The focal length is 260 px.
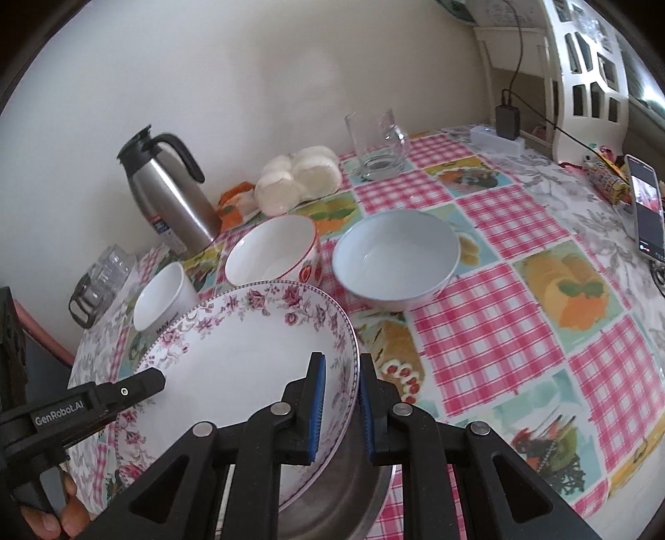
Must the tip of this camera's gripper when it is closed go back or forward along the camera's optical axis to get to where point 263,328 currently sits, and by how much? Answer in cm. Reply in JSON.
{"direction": "forward", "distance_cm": 5.9}

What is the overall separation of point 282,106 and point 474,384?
60.3 centimetres

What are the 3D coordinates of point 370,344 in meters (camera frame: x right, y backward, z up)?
(0.030, -0.228, -0.048)

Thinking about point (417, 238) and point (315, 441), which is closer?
point (315, 441)

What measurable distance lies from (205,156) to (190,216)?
0.662 feet

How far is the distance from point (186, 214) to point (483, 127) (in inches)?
24.67

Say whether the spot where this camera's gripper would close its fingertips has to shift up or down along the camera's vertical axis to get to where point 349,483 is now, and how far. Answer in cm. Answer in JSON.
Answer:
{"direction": "down", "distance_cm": 7.6}

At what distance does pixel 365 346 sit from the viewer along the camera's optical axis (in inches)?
9.04

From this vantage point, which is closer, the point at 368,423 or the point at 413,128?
the point at 368,423

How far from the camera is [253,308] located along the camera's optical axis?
0.641 ft

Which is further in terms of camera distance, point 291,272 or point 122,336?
point 122,336

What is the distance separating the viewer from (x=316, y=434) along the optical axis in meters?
0.072

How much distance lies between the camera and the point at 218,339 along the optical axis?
194 mm

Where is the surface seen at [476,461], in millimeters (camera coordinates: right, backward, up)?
(38, -50, -45)

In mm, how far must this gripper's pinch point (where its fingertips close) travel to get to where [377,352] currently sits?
100

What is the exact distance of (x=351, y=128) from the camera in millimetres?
353

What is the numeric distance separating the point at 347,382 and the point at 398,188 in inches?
12.96

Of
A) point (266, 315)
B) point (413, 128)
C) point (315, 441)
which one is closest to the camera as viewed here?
point (315, 441)

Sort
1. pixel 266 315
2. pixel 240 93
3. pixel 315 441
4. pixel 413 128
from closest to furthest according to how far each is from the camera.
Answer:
pixel 315 441 < pixel 266 315 < pixel 240 93 < pixel 413 128

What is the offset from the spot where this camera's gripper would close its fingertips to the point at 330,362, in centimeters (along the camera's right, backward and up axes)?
(-0.5, -1.8, -0.5)

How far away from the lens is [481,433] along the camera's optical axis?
0.195 ft

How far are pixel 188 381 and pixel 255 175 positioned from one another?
0.532 metres

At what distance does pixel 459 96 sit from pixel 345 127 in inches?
12.64

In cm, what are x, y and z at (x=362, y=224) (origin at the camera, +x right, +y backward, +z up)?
(2.6, -25.4, 6.9)

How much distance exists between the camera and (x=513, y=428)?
0.140m

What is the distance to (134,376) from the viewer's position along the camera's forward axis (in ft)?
0.431

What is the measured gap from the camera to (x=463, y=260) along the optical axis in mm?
251
